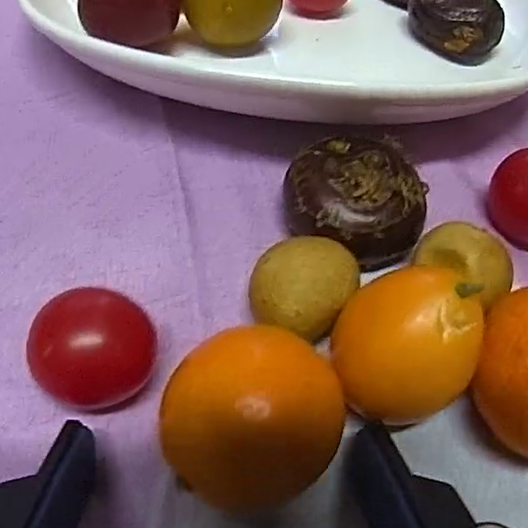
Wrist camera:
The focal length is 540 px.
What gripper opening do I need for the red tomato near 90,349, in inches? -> 1.1
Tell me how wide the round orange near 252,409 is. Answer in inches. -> 1.4
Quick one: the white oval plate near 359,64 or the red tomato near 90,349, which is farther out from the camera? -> white oval plate
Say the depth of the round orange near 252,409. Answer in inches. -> 3.8
